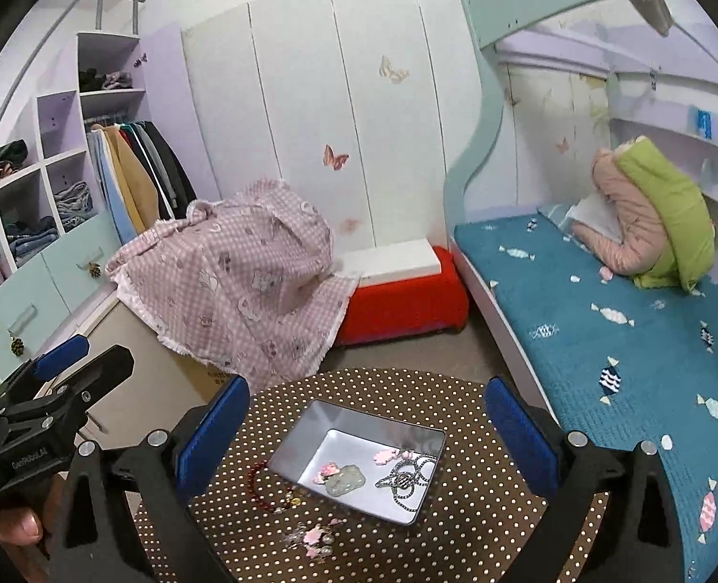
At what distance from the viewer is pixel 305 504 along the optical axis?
0.809ft

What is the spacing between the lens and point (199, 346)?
86.6cm

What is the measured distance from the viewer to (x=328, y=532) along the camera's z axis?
21.2 centimetres

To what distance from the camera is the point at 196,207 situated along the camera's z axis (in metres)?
1.05

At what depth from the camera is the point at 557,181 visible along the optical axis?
126.4cm

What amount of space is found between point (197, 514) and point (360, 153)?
139.8 centimetres

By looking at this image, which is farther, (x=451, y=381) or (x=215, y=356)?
(x=215, y=356)

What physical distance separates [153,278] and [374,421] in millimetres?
852

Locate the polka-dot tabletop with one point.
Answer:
(461,547)

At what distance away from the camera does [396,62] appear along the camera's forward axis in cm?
102.8

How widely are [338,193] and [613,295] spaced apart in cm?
128.0

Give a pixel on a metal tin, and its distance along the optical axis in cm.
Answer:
(298, 433), 26.7 cm

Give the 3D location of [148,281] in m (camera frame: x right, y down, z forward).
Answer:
(-0.682, -0.035, 0.777)

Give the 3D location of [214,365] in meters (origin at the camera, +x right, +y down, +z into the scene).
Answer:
(-0.504, 0.254, 0.915)

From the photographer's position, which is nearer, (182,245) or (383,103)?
(182,245)

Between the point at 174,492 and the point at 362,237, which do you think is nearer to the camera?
the point at 174,492

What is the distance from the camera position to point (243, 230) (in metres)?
0.89

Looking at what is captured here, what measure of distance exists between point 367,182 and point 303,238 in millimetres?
457

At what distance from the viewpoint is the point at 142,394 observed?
794 mm
